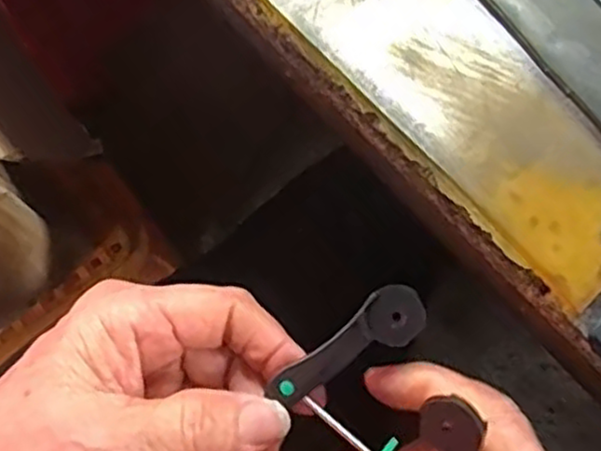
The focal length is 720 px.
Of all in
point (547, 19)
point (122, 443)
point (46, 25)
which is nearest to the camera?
point (122, 443)

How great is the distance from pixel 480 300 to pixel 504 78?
709 mm

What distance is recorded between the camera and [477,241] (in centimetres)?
23.5

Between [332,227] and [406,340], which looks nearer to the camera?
[406,340]

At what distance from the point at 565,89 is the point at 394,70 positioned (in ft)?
0.174

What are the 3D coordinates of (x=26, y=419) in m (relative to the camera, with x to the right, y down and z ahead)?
(-0.081, 0.058, 0.212)

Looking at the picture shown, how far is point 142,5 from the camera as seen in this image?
838 mm

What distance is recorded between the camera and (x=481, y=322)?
0.904 m

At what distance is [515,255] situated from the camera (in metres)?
0.225

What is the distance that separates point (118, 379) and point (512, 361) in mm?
735

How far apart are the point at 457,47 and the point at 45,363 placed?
16.3cm

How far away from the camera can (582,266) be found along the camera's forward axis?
0.731 ft

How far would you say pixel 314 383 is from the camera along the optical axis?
0.228m

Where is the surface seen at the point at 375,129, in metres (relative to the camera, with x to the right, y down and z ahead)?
(0.024, -0.031, 0.234)

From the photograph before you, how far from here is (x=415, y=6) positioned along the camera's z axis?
0.772 ft

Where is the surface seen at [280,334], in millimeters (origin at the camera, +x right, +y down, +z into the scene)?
(-7, 36, 240)

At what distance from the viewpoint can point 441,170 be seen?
0.226 metres

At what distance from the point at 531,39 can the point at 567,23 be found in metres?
0.013

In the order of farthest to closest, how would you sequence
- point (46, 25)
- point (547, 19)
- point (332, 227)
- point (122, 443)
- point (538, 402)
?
point (332, 227) → point (538, 402) → point (46, 25) → point (547, 19) → point (122, 443)

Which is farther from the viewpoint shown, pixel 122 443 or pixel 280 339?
pixel 280 339

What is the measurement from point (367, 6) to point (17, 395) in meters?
0.163

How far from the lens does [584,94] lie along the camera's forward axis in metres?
0.227

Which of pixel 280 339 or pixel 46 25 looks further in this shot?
pixel 46 25
